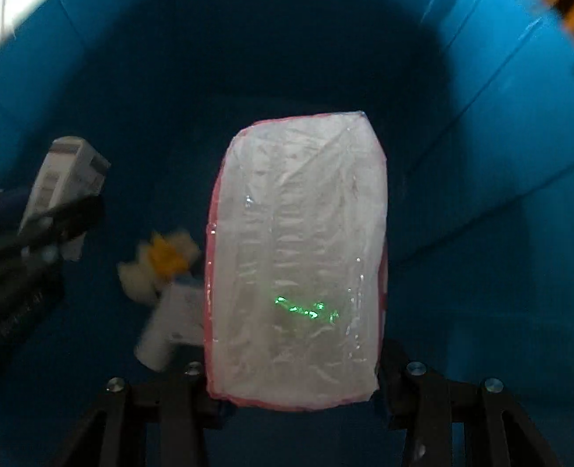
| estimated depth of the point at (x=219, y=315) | 7cm |
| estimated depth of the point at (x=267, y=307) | 7cm |
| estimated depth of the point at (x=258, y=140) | 8cm |
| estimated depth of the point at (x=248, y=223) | 7cm |
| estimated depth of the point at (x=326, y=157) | 8cm |
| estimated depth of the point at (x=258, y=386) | 6cm |
